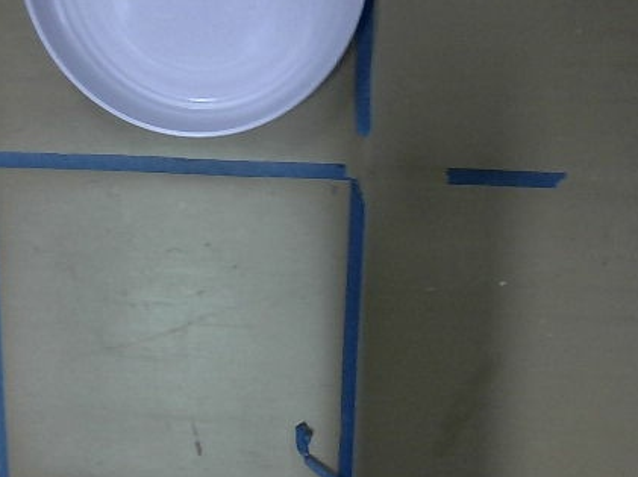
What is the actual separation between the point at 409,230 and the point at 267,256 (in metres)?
0.094

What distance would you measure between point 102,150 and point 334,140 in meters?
0.147

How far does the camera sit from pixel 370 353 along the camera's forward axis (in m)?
0.468

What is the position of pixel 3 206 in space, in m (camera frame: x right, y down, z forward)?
(-0.203, -0.020, 0.451)

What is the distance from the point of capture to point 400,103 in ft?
1.428

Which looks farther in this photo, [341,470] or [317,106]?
[341,470]

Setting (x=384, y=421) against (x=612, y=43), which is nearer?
(x=612, y=43)

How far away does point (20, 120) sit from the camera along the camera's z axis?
1.444ft

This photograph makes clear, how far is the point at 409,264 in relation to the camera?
0.455m

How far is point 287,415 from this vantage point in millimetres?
477

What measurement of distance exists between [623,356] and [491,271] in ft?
0.353

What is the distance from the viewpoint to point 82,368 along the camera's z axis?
473 millimetres

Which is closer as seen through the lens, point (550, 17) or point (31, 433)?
point (550, 17)

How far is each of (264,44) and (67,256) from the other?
0.187 m

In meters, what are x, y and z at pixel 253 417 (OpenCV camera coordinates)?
(-0.045, 0.122, 0.478)

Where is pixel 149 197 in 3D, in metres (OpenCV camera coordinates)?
(-0.109, -0.026, 0.449)

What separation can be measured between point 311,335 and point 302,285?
0.035m

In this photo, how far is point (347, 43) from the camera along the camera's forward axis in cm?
40.9

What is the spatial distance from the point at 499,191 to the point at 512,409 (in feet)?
0.492

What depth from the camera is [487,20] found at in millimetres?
425

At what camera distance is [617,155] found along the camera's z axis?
1.444 ft
